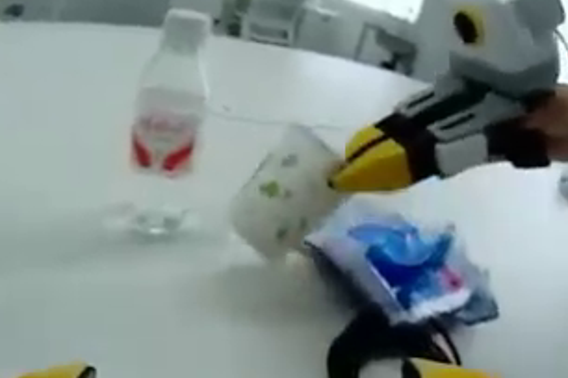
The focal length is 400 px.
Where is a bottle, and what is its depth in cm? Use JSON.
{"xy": [173, 88], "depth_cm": 25.7}
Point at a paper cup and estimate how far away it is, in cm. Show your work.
Pixel: (284, 201)
Edges: (248, 241), (330, 148)
Size in the image = sqrt((330 - 248)^2 + (241 - 148)^2) = 124 px
True size: about 8.3 cm
Distance from the camera = focal length * true size / size in the image = 400 * 8.3 / 124 = 26.8 cm
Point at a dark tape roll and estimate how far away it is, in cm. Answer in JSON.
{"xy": [372, 338], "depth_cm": 27.0}
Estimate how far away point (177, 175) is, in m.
0.295
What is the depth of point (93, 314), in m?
0.245
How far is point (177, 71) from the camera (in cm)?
25.5
